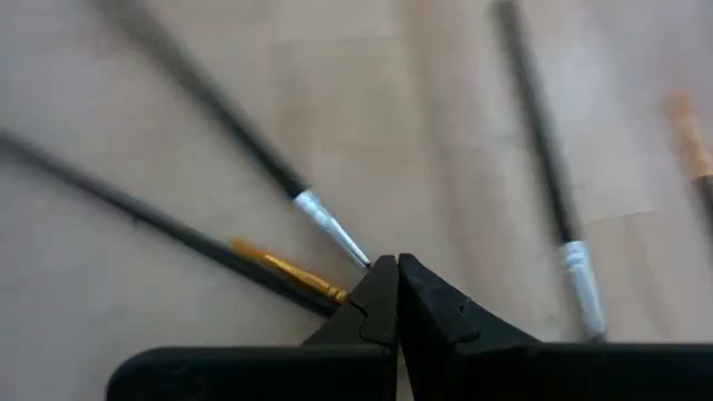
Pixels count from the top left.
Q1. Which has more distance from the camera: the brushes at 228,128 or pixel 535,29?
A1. Pixel 535,29

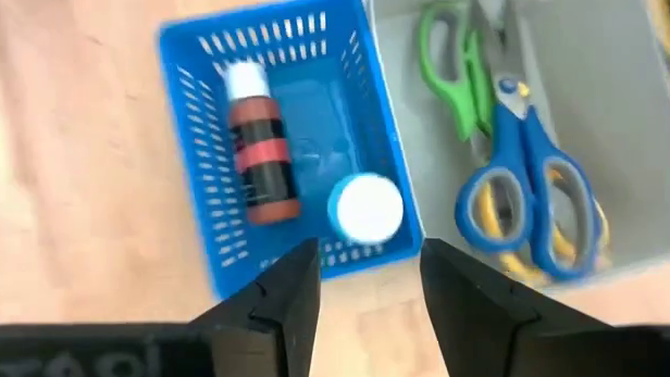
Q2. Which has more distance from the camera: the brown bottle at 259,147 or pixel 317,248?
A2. The brown bottle at 259,147

